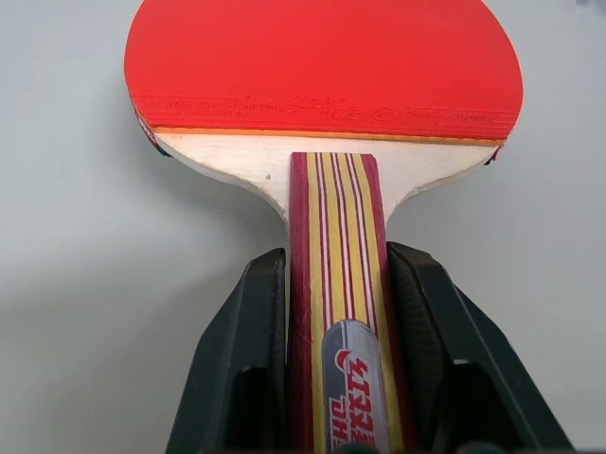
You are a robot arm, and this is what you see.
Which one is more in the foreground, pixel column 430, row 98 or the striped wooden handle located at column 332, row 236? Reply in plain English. It's the striped wooden handle located at column 332, row 236.
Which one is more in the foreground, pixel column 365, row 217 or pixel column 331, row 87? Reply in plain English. It's pixel column 365, row 217.
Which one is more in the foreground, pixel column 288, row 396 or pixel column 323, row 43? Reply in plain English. It's pixel column 288, row 396.
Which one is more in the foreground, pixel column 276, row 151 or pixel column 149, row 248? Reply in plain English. It's pixel column 276, row 151.
